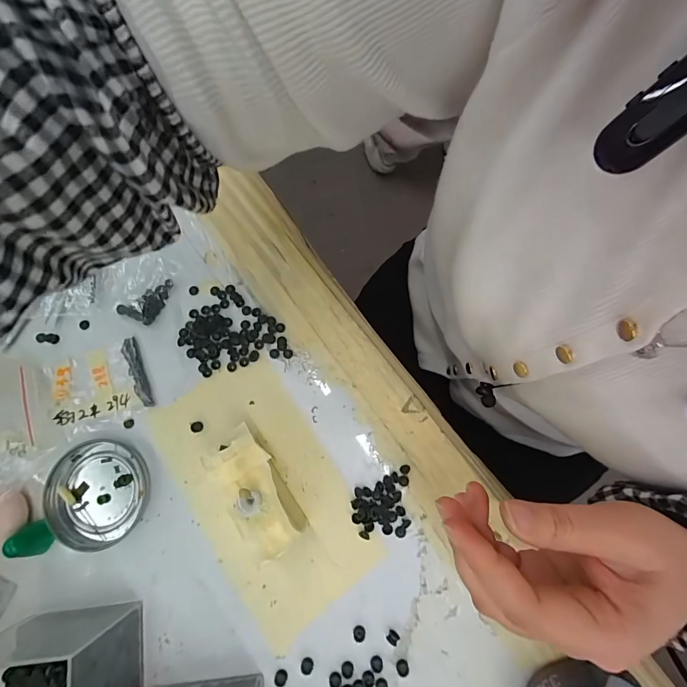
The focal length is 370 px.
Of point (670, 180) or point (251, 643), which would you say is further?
point (251, 643)

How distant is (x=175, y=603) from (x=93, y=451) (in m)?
0.132

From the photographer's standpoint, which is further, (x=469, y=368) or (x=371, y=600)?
(x=469, y=368)

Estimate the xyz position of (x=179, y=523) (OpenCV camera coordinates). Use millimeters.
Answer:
(-127, 139, 288)

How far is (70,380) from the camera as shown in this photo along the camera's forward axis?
1.022 ft

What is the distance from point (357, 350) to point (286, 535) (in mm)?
145

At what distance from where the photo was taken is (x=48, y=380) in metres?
0.308

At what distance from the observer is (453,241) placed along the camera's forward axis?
24.9cm

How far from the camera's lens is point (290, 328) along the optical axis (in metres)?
0.314

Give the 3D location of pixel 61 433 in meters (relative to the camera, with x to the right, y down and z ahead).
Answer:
(-0.223, 0.071, 0.295)

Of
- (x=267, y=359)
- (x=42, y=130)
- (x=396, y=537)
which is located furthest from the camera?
(x=267, y=359)

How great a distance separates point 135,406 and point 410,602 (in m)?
0.260

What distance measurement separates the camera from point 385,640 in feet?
0.871

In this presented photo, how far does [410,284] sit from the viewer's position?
0.487 meters

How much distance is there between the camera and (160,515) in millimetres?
289

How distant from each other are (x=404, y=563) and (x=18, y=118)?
323 mm

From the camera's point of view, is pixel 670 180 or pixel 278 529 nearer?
pixel 670 180

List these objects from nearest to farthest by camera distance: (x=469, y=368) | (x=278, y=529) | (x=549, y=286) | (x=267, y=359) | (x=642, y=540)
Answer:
(x=642, y=540), (x=549, y=286), (x=278, y=529), (x=267, y=359), (x=469, y=368)

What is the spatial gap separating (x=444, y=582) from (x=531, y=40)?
1.035 feet

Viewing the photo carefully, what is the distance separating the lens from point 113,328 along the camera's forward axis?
31.9 centimetres

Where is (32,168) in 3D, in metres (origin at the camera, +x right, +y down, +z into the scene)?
(-0.111, -0.062, 0.133)

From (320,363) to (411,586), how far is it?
7.03 inches

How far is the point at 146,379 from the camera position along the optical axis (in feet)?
1.013
